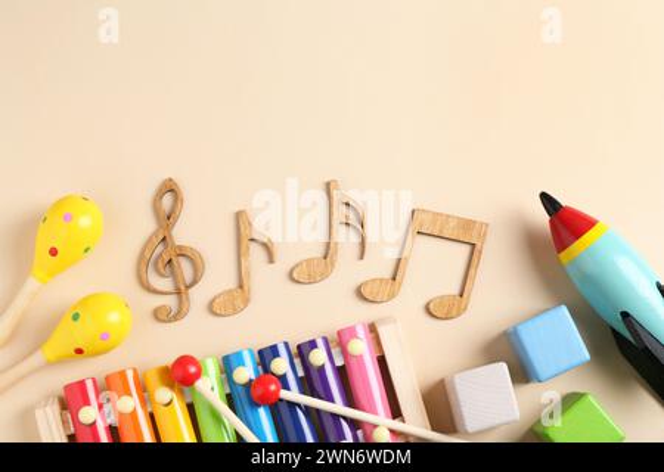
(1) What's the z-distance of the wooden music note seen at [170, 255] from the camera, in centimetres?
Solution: about 75.3 centimetres
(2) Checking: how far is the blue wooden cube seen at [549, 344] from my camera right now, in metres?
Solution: about 0.750 metres
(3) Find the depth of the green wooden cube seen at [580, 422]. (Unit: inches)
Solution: about 29.2 inches
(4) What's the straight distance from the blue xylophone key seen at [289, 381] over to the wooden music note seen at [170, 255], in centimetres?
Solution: about 10.8 centimetres
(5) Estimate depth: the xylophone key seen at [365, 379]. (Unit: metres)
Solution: about 0.738 metres
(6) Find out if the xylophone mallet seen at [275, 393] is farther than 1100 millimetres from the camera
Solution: no
